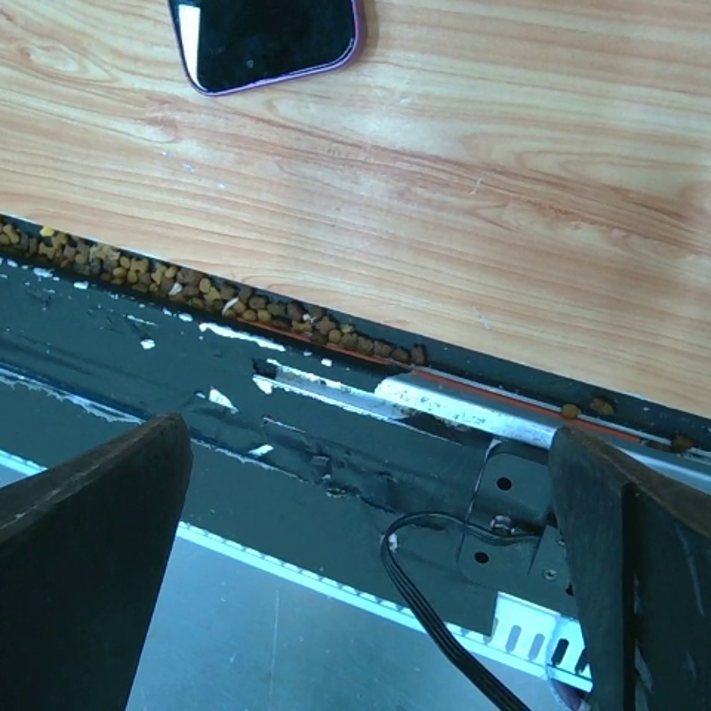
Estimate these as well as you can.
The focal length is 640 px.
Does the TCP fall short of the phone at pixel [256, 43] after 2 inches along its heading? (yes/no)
Yes
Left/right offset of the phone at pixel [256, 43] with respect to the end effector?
Probably 4.2 centimeters left.
